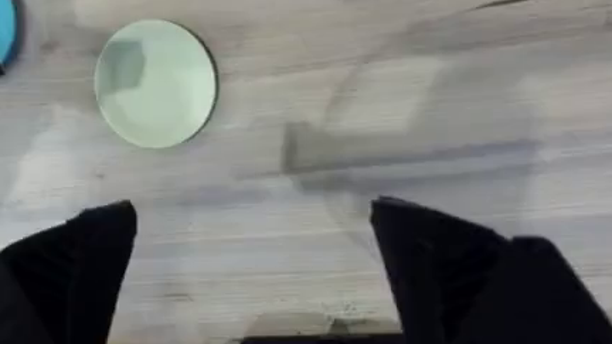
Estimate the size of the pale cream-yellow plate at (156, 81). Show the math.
True size ≈ 11.6 cm
Edges: (155, 19), (155, 147)
Size in the image = 147 - 19 = 128 px
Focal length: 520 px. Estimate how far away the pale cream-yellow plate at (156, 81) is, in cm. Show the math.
Distance = focal length × true size / size in the image = 520 × 11.6 / 128 = 47.1 cm
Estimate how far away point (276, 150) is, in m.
0.462
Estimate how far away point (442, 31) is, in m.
0.419
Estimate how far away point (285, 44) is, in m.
0.445
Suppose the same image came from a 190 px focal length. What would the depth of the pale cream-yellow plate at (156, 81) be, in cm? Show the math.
Distance = focal length × true size / size in the image = 190 × 11.6 / 128 = 17.2 cm
